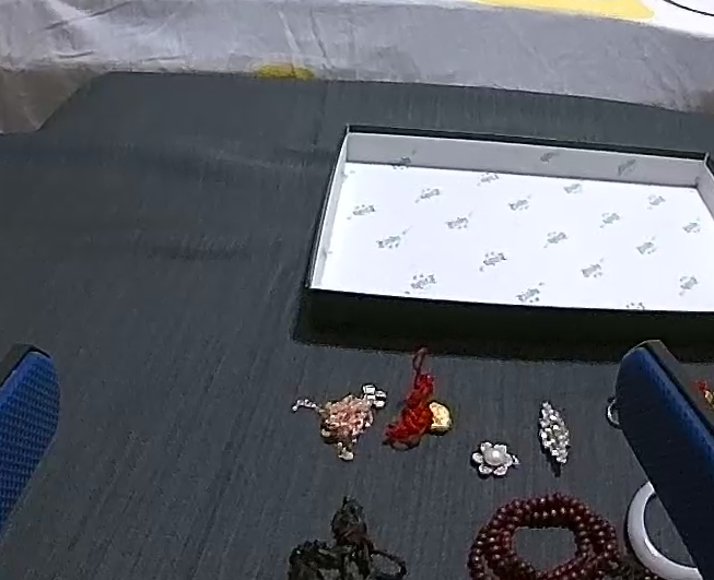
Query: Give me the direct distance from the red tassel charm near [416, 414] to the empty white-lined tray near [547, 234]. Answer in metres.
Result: 0.21 m
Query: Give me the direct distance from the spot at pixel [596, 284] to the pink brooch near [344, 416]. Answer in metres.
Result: 0.21 m
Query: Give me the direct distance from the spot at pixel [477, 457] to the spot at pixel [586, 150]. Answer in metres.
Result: 0.31 m
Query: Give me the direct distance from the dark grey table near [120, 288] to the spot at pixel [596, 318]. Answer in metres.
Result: 0.31 m
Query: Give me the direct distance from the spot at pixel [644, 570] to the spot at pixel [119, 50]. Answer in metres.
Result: 0.78 m
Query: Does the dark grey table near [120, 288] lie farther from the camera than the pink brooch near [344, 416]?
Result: yes
